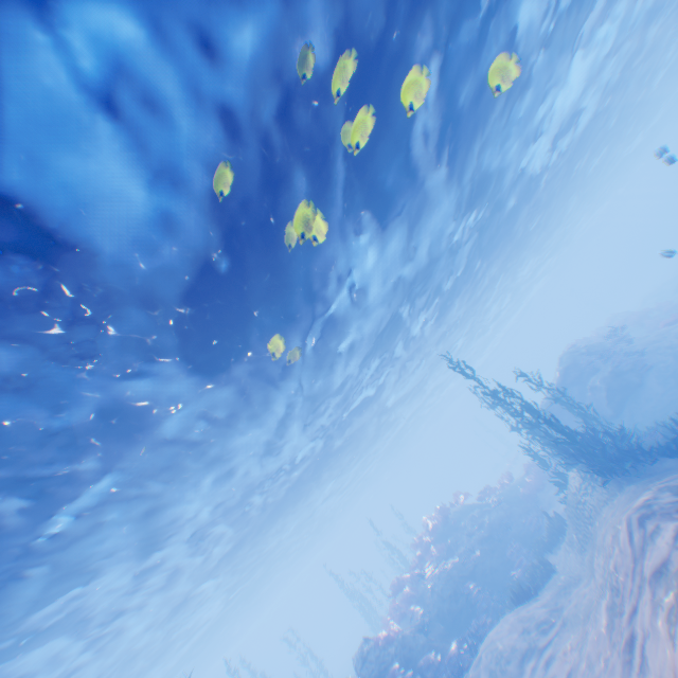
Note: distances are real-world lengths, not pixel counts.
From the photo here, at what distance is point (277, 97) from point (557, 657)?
1508 cm

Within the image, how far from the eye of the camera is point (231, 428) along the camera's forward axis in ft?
45.2

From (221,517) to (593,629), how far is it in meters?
17.0

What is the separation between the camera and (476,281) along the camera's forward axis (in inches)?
1065

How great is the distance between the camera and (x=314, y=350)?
14742mm

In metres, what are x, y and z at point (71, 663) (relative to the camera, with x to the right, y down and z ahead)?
(-13.03, 15.82, 16.52)

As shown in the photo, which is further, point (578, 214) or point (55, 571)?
point (578, 214)

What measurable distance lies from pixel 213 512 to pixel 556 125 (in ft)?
92.5

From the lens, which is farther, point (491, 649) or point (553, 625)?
point (491, 649)

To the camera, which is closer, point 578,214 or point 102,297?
point 102,297

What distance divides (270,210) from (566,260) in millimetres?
72779

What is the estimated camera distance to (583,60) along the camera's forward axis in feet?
53.7

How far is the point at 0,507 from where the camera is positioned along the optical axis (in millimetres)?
8242

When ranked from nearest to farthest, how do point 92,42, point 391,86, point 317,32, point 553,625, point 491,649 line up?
point 92,42
point 317,32
point 391,86
point 553,625
point 491,649

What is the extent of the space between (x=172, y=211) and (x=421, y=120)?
821 cm

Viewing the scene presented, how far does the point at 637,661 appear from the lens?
18.0 ft

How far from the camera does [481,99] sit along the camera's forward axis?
12242 millimetres

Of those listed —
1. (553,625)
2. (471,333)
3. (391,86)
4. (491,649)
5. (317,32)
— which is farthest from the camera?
(471,333)

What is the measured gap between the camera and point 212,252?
8.13 m

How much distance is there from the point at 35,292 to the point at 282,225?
17.9 feet

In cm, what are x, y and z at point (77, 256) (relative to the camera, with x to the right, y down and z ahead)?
(-475, -149, 617)

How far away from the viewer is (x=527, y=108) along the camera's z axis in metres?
15.2

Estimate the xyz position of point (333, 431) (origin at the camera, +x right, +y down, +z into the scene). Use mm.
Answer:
(-415, 6601, 24141)
